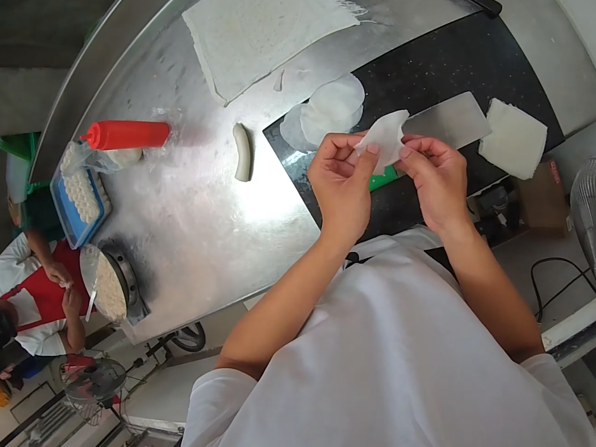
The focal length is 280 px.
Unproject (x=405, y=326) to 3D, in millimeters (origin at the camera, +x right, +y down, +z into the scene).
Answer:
(101, 100, 245)

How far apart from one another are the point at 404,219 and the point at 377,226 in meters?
0.055

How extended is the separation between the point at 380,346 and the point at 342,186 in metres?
0.168

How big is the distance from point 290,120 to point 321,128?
0.208ft

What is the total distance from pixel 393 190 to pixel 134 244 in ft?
2.490

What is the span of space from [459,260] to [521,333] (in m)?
0.139

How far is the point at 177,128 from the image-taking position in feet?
2.060

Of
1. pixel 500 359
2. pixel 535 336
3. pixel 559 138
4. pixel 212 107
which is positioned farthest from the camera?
pixel 212 107

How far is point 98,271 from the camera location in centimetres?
79.6

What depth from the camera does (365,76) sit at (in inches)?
18.10

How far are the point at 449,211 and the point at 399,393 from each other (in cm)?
20.6

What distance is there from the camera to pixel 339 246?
0.320 metres

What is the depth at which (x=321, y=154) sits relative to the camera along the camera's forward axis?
30.7cm

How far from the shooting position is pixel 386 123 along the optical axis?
0.296 metres

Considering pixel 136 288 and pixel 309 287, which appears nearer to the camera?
pixel 309 287

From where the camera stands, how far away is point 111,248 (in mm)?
825

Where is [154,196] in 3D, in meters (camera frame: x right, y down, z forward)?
(-0.401, -0.073, 0.713)

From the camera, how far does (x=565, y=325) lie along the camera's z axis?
0.463 metres

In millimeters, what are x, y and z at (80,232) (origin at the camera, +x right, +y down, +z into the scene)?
(-761, 31, 769)

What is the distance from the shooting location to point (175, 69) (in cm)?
60.2

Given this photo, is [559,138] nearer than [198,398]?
No

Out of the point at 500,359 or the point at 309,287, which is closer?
the point at 500,359

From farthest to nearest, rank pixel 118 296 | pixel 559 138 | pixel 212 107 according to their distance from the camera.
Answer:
pixel 118 296 → pixel 212 107 → pixel 559 138
